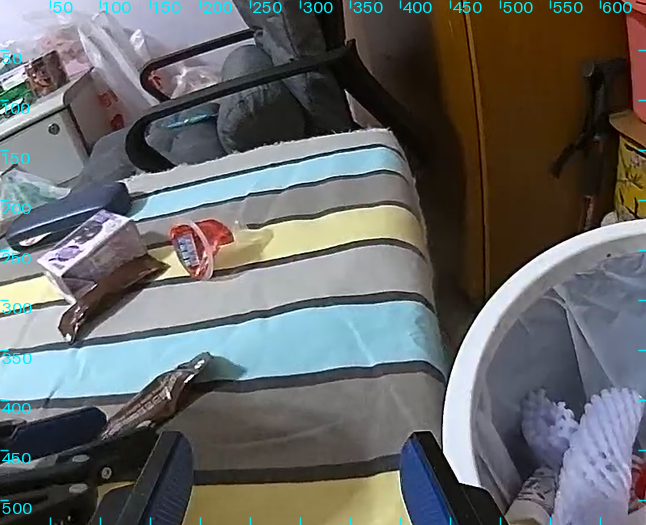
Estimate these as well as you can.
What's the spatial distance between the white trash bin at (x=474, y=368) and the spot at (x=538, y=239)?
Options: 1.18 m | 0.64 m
0.64 m
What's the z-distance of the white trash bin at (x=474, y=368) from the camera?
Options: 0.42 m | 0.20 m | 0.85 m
0.20 m
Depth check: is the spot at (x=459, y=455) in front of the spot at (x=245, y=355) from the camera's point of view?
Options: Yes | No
Yes
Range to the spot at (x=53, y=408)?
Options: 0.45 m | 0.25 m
0.25 m
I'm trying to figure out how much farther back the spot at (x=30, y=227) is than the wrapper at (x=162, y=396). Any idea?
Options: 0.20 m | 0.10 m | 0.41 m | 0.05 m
0.20 m
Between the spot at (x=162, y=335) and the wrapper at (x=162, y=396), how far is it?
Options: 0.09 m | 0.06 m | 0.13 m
0.06 m
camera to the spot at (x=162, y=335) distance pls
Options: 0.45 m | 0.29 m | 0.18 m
0.29 m
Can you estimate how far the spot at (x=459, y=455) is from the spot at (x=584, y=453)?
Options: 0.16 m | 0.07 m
0.07 m
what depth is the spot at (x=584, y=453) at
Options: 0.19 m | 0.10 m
0.19 m
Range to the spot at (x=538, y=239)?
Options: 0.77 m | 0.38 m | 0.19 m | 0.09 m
0.77 m
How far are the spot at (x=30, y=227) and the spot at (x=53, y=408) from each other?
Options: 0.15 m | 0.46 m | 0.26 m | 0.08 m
0.26 m
